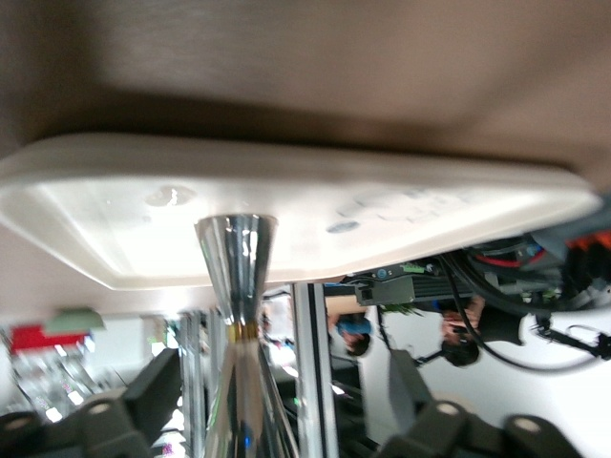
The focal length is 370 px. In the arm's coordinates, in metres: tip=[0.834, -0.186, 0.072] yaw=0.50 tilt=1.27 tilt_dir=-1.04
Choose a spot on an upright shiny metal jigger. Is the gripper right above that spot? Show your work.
Upright shiny metal jigger: pixel (237, 277)
Spot straight below the gripper: (285, 372)
Error right in the image ≈ -0.017 m
Error up in the image ≈ 0.002 m
Image right, in the arm's axes = (cos(yaw), sin(yaw)) = (cos(0.50), sin(0.50)) = (0.878, 0.479)
Image up, in the arm's axes = (-sin(yaw), cos(yaw)) = (-0.479, 0.878)
Move = error right * image right + error up * image up = -0.017 * (0.878, 0.479) + 0.002 * (-0.479, 0.878) = (-0.016, -0.006) m
Target = tip + move = (0.834, -0.186) + (-0.016, -0.006) = (0.818, -0.192) m
Distance to move = sqrt((-0.016)^2 + (-0.006)^2) = 0.017 m
Lined up (within 0.02 m)? 0.017 < 0.02, so yes
